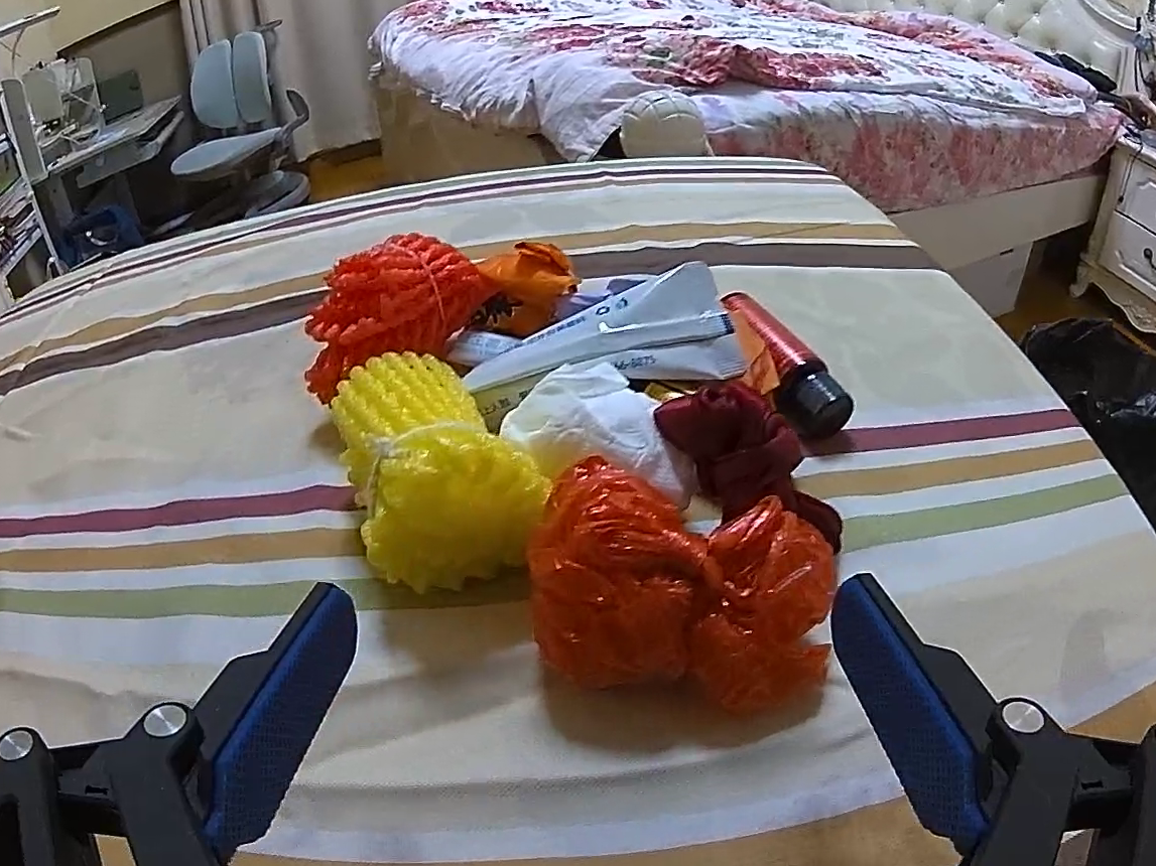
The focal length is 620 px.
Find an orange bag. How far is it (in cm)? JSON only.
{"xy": [620, 573], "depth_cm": 13.1}
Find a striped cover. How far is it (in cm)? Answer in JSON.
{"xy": [496, 855], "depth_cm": 11.5}
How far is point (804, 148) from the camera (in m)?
0.730
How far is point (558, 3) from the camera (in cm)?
178.5
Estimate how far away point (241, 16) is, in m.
1.872
